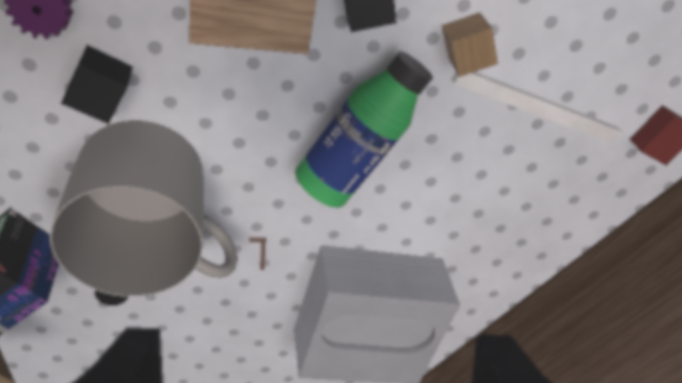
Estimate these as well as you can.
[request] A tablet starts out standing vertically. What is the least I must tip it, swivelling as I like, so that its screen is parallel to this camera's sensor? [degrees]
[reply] 52
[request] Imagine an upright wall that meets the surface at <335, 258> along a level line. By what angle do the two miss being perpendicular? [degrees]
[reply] 90
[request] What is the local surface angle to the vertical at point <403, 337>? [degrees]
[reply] 89
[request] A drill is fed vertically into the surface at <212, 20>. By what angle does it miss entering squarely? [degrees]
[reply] 0
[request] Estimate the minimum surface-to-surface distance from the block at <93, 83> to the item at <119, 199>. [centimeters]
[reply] 1.5
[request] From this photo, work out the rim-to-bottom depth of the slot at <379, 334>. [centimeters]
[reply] 0.7
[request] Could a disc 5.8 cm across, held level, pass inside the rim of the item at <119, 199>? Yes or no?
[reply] Yes
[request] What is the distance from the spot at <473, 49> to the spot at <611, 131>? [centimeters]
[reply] 15.7
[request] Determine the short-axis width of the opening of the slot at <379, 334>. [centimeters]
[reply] 4.4
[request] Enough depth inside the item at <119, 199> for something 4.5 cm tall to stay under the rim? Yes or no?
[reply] Yes
